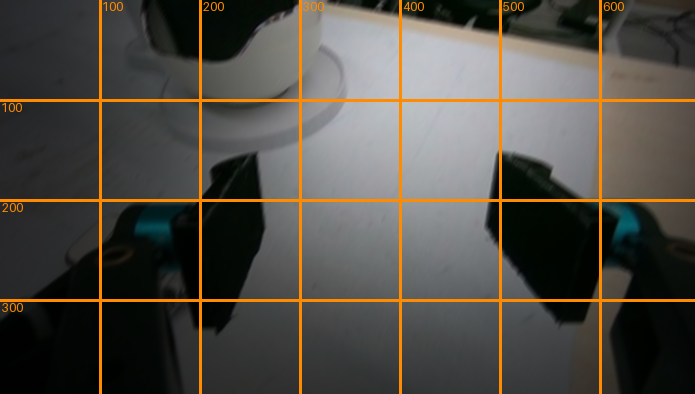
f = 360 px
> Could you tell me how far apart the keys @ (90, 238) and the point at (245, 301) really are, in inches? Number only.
4.1
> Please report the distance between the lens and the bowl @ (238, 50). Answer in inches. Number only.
9.4
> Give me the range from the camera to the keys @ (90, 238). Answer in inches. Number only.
8.5
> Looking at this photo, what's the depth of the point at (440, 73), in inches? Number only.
13.8
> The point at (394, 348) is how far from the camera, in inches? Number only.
7.2
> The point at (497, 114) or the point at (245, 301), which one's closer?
point at (245, 301)
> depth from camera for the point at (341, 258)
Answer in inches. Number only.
8.6
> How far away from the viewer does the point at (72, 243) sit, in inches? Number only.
8.4
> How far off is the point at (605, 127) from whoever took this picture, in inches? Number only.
12.5
